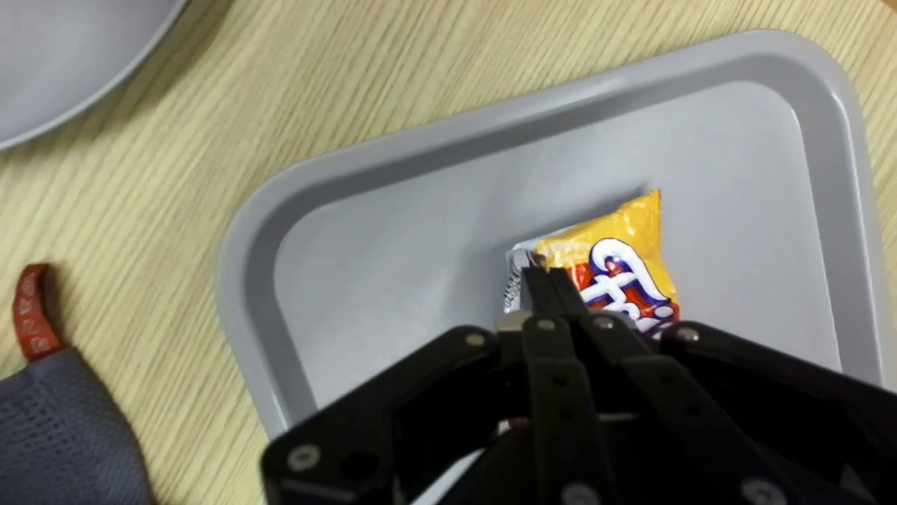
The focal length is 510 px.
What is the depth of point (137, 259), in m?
0.220
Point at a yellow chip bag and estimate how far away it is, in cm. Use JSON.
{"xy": [618, 271], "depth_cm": 22.0}
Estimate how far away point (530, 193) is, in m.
0.243
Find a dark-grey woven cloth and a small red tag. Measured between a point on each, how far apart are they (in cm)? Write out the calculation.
Dark-grey woven cloth: pixel (70, 449), depth ≈ 21.6 cm
Small red tag: pixel (38, 339), depth ≈ 21.1 cm
Offset across the image ≈ 4.8 cm
Depth offset = 21.6 - 21.1 = 0.5 cm
Distance = √(offset across the image² + depth offset²) = √(4.8² + 0.5²) = 4.8 cm
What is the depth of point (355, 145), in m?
0.217
